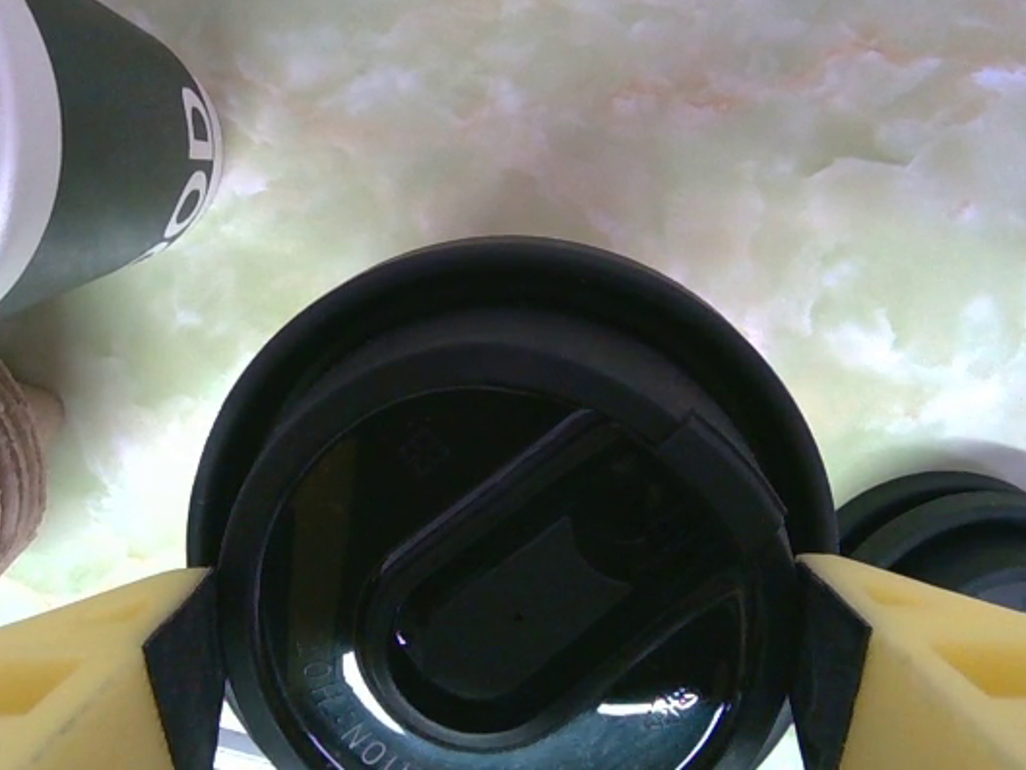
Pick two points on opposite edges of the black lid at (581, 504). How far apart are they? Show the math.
True span ≈ 8.7 cm
Endpoints: (195, 501), (831, 507)
Apparent span = √((831 − 195)² + (507 − 501)²) = 636 px
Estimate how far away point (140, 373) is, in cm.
22.7
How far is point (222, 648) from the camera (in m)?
0.093
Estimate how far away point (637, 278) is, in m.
0.100
